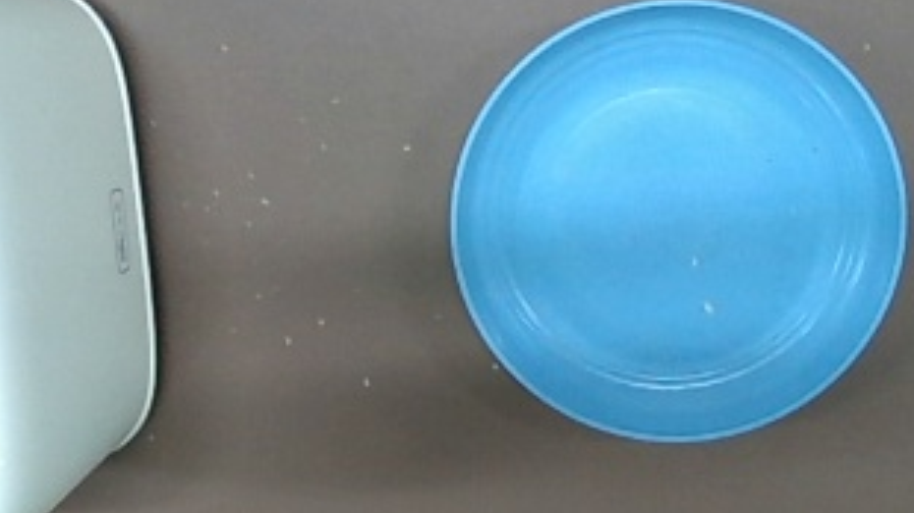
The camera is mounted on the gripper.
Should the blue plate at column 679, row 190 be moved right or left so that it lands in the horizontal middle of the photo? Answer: Left.
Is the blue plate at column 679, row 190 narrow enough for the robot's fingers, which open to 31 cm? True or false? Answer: True.
